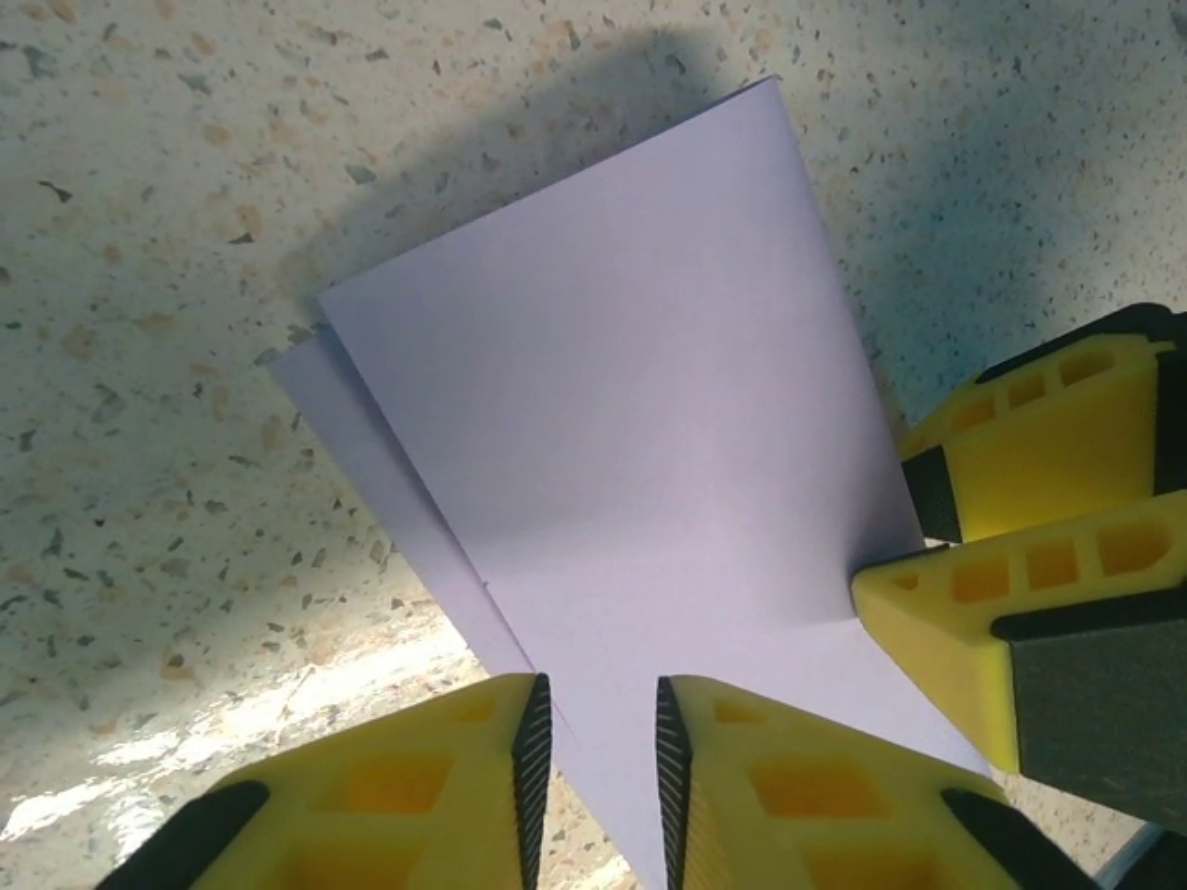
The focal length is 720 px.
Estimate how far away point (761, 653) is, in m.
0.15
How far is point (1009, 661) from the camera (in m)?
0.12
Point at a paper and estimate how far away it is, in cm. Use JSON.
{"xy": [616, 371], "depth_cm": 12.3}
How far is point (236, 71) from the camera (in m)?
0.10
